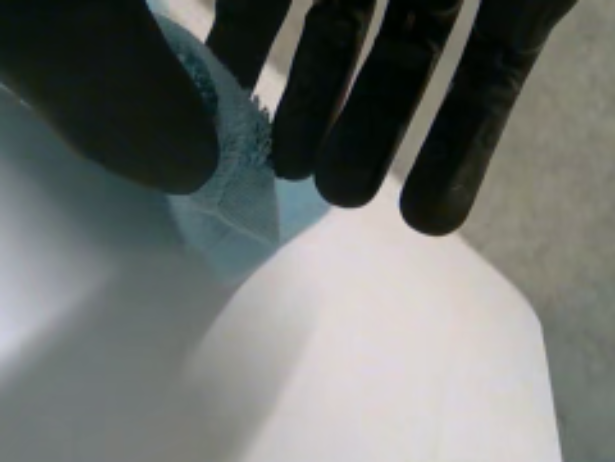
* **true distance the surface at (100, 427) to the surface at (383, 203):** 0.415m
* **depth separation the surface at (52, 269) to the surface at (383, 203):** 0.337m
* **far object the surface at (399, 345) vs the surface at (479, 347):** the surface at (479, 347)
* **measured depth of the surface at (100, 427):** 0.210m
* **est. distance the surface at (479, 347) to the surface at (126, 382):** 0.349m
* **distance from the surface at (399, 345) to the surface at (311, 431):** 0.134m
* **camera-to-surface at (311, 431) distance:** 0.285m
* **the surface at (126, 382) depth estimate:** 0.229m
